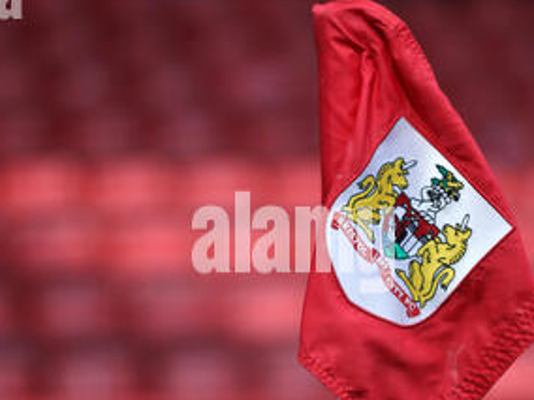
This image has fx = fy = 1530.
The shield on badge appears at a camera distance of four feet.
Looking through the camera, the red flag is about four feet away.
